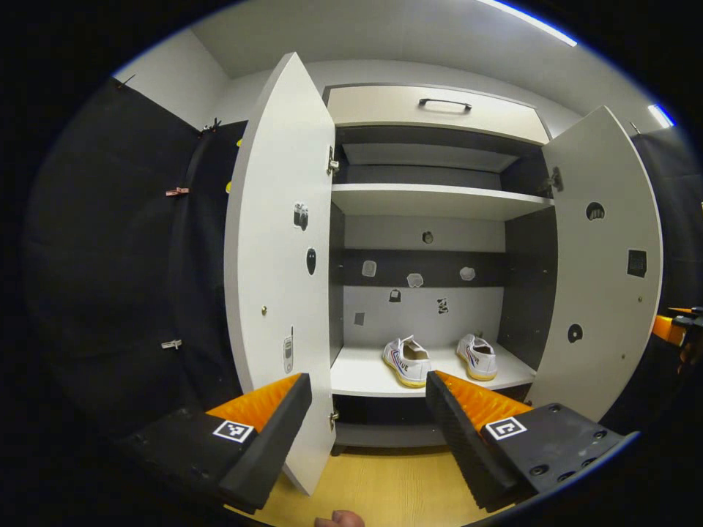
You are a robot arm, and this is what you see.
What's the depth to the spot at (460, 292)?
Approximately 24.4 inches
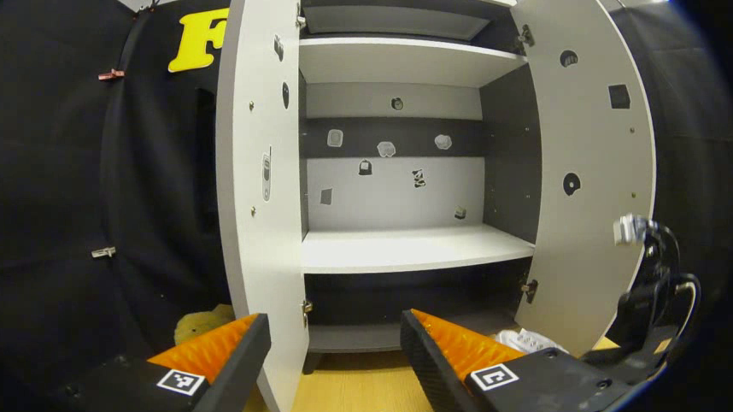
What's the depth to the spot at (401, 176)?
Approximately 27.5 inches
